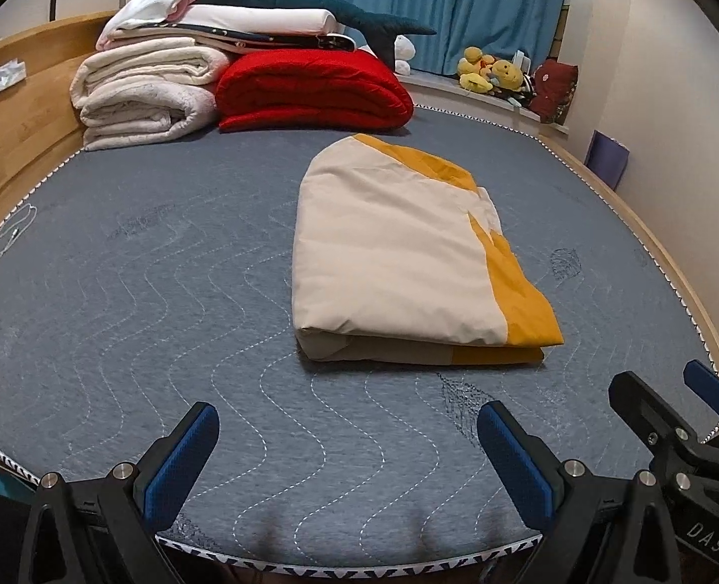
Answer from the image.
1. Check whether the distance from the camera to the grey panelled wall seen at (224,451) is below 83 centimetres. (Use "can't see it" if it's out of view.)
can't see it
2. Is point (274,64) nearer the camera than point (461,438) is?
No.
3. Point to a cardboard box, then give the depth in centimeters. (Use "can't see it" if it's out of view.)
can't see it
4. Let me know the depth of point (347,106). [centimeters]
77.1 centimetres.
